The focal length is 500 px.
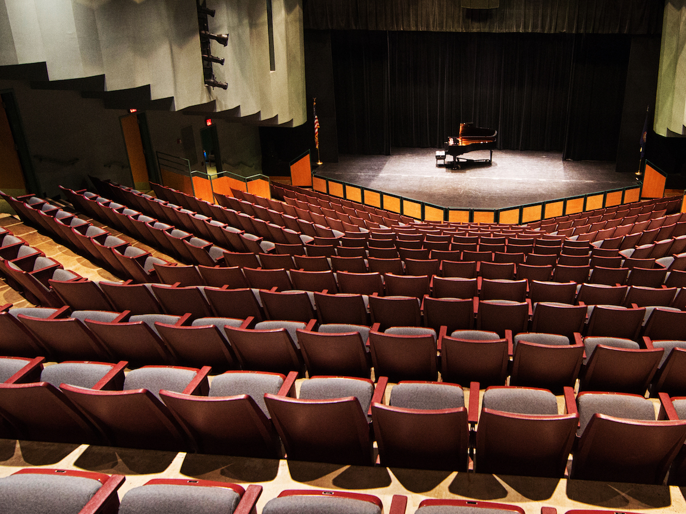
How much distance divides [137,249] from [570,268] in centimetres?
508

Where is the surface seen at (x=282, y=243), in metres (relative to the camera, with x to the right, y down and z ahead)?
(-0.73, -0.24, 7.34)

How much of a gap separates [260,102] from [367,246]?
275 inches

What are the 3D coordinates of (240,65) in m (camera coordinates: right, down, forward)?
(-2.10, -4.26, 11.18)

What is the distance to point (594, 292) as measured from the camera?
4354 millimetres

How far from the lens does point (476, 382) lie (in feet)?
9.42

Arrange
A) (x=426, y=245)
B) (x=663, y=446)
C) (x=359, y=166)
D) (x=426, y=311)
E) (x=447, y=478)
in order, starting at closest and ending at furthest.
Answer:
(x=663, y=446), (x=447, y=478), (x=426, y=311), (x=426, y=245), (x=359, y=166)

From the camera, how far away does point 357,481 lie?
2.66m

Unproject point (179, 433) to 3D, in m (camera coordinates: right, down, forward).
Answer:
(-0.79, 0.89, 2.96)

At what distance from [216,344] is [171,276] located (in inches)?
85.5

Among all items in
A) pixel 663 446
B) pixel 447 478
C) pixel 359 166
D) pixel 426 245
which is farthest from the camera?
pixel 359 166

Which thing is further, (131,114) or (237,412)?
(131,114)

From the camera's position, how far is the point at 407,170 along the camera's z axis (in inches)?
597

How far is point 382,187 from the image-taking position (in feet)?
45.4

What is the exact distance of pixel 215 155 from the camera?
13.7 metres

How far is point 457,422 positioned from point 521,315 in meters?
1.81

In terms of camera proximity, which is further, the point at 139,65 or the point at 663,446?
the point at 139,65

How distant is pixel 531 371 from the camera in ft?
10.4

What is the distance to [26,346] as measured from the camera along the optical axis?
162 inches

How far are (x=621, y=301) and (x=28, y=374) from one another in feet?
14.4

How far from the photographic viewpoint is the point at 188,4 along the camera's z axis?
9373mm

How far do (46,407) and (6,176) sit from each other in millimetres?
8717

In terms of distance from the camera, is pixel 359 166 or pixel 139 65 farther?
pixel 359 166
